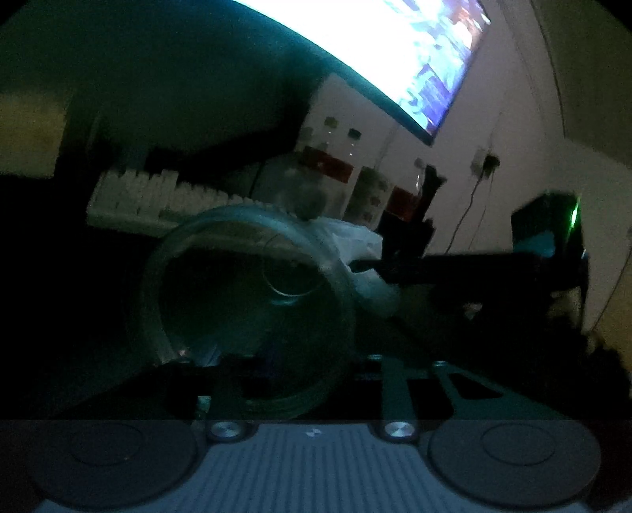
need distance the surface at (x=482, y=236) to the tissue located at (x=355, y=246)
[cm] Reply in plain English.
That's roughly 123 cm.
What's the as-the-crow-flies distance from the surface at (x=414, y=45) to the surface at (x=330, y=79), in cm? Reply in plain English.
My estimate is 26 cm.
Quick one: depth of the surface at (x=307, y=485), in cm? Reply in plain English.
It's roughly 5 cm from the lens.
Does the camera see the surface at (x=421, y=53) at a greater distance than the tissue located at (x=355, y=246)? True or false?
True.
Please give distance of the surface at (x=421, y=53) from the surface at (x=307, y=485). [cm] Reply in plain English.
~51 cm
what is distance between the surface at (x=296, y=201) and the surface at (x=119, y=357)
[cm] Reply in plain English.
About 60 cm, straight-line.
